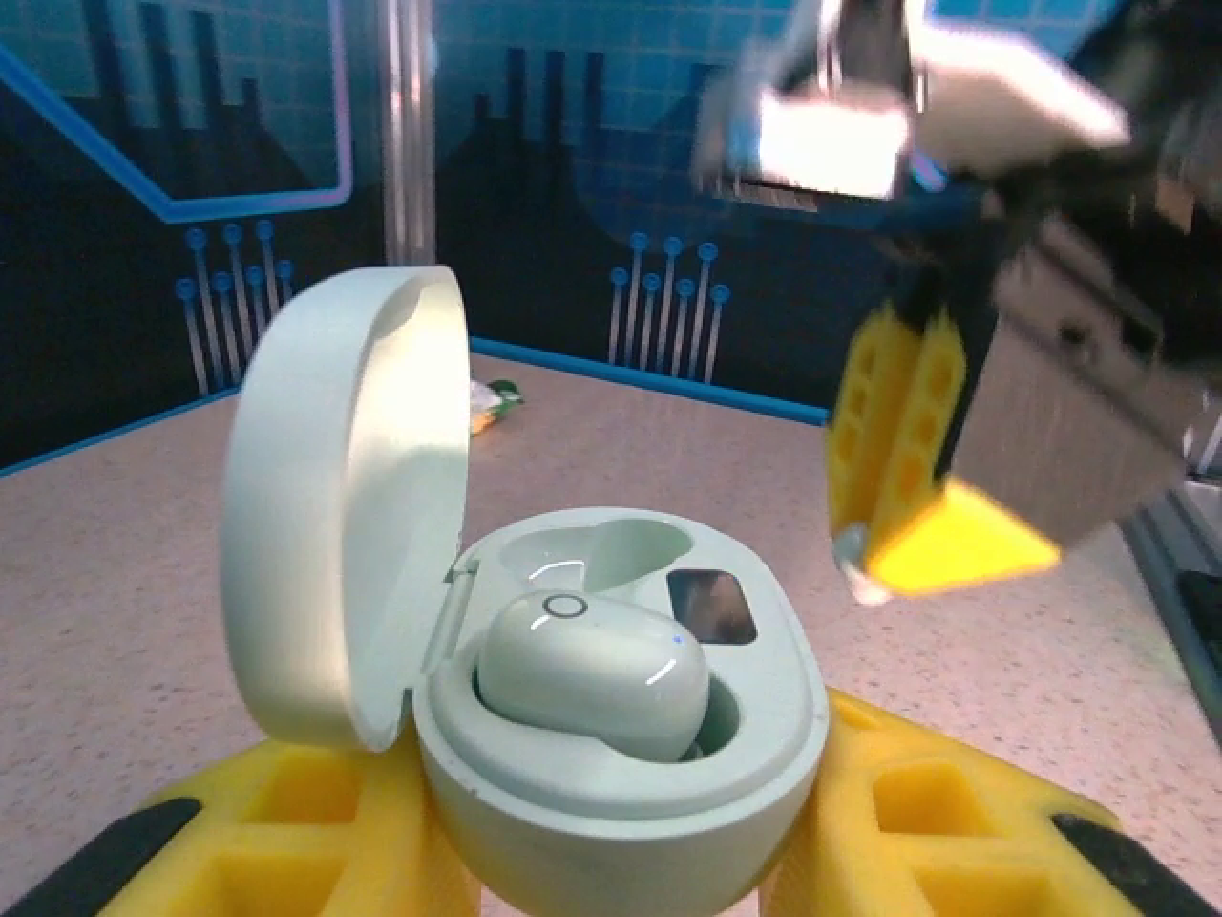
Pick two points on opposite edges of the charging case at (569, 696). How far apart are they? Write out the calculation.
Real size ~ 5.6 cm
Edge pixels: (242, 394), (763, 876)
Size in the image = sqrt((763 - 242)**2 + (876 - 394)**2) = 710 px
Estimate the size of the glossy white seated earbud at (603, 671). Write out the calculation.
Real size ~ 2.0 cm
Edge pixels: (486, 637), (708, 702)
Size in the image = sqrt((708 - 486)**2 + (702 - 637)**2) = 231 px
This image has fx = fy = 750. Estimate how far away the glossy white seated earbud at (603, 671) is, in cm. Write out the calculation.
Distance = focal length * real size / size in the image = 750 * 2.0 / 231 = 6.5 cm
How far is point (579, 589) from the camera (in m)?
0.098
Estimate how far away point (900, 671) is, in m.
0.376
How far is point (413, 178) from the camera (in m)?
0.814
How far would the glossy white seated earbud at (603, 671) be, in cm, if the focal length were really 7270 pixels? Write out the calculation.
Distance = focal length * real size / size in the image = 7270 * 2.0 / 231 = 62.9 cm
